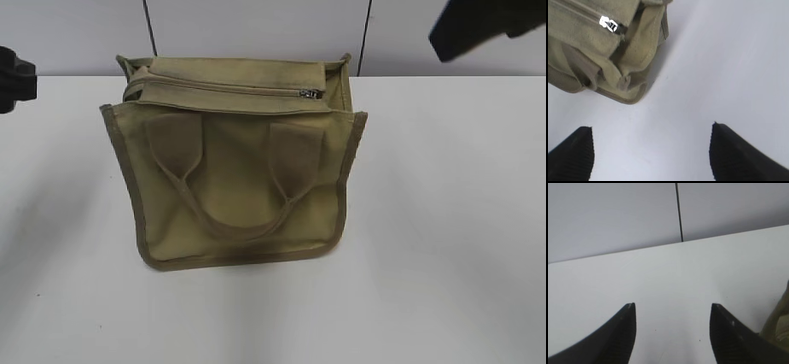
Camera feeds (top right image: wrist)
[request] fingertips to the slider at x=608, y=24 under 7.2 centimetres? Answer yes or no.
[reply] No
